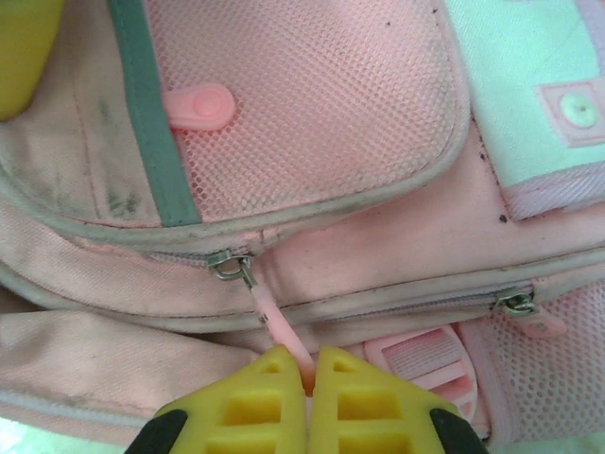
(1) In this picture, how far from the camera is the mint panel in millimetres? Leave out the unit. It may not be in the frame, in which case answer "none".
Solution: 124
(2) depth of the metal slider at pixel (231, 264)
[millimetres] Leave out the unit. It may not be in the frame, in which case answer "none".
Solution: 107
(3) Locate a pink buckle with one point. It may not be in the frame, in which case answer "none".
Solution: (425, 355)
